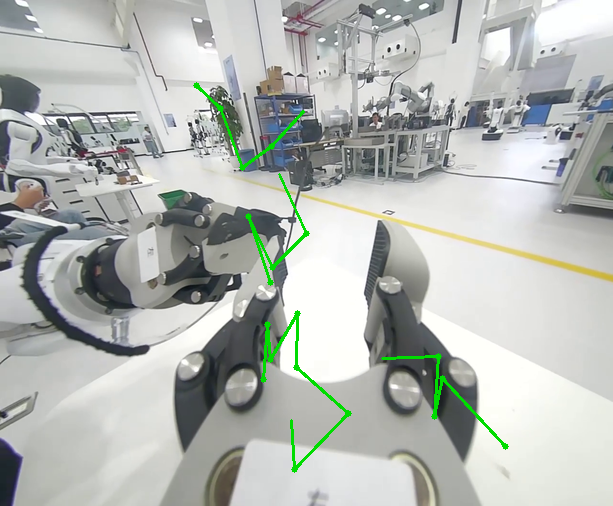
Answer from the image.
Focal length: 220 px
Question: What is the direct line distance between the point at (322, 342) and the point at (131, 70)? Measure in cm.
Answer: Roughly 788 cm.

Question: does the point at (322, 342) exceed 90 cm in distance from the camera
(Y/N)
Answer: N.

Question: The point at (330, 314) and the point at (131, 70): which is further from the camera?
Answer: The point at (131, 70).

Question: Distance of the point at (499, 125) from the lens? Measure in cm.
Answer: Roughly 490 cm.

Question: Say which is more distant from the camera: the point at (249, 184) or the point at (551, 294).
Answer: The point at (249, 184).

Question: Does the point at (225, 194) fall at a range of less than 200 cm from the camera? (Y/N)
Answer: N.

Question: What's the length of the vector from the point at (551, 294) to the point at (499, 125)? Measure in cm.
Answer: Roughly 620 cm.

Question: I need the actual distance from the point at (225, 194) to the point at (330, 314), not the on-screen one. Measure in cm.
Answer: Roughly 373 cm.

